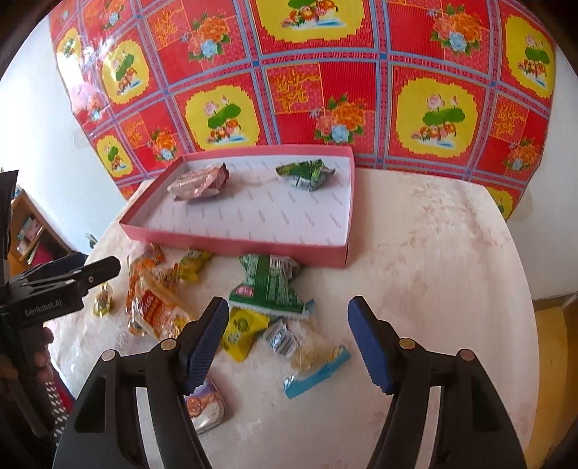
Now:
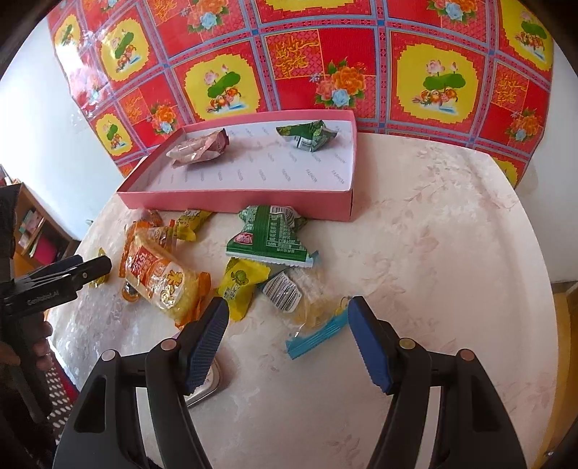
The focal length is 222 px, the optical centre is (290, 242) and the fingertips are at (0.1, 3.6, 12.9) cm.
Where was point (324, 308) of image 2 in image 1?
[318, 355]
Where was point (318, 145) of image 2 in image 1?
[316, 185]
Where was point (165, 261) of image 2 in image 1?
[171, 305]
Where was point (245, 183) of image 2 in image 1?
[245, 224]
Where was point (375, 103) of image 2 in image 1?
[374, 139]
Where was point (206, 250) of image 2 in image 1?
[208, 292]
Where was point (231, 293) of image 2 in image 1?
[233, 339]
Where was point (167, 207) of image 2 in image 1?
[169, 244]
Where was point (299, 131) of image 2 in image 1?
[298, 171]
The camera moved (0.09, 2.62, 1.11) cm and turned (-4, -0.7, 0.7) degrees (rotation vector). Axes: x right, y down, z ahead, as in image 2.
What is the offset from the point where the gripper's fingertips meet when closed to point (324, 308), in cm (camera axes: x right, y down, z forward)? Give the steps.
Same point in image 1: (318, 355)
Lens distortion: too large to triangulate
Depth by eye ≈ 11.9 cm
Right of the camera ≈ 1.9 cm
Down from the camera ≈ 3.7 cm
From the fingertips = (right, down, depth) − fingertips = (1.9, 3.7, 11.9) − (0.1, 3.6, 12.9) = (1.8, 0.1, -1.0) cm
Between the fingers? yes
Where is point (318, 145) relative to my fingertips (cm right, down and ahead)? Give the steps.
Same point in image 1: (316, 185)
Lens distortion: too large to triangulate
Depth by eye ≈ 23.2 cm
Right of the camera ≈ 3.2 cm
Down from the camera ≈ -10.9 cm
From the fingertips = (right, down, depth) − fingertips = (3.2, -10.9, 23.2) − (0.1, 3.6, 12.9) = (3.1, -14.5, 10.3) cm
Between the fingers? no
